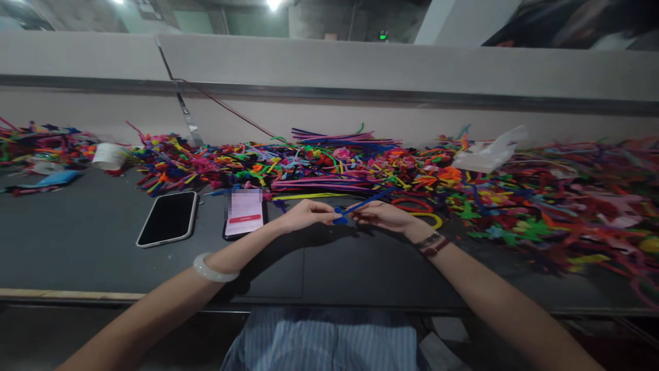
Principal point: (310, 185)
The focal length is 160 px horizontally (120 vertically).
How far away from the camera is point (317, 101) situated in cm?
56.5

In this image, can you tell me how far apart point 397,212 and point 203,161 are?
1.540 feet

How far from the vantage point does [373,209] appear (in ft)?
0.992

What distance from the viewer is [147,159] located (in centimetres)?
49.9

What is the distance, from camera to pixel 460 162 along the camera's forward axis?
461mm

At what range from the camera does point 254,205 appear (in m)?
0.372

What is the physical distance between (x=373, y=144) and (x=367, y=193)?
29.0 centimetres

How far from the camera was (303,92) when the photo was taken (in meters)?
0.539

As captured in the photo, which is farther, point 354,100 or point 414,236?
point 354,100

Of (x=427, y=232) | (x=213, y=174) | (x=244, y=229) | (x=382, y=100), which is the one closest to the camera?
(x=427, y=232)

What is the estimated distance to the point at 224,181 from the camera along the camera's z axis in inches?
17.95

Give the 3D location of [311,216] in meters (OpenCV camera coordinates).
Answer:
(0.002, 0.071, 0.276)

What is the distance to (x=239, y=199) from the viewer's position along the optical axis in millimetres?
390

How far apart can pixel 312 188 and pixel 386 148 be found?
0.333m

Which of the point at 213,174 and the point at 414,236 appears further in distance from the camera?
the point at 213,174

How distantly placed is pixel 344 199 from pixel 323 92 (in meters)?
0.468

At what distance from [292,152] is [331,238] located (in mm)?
393

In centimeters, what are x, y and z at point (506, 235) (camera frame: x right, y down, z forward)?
(36.8, 12.5, 30.5)

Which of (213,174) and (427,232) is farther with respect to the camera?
(213,174)

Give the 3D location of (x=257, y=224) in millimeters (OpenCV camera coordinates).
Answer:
(-107, 104, 326)

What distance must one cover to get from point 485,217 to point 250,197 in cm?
52.7

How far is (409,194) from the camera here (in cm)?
43.8

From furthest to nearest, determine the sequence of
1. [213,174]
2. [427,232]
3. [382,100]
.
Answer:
1. [382,100]
2. [213,174]
3. [427,232]
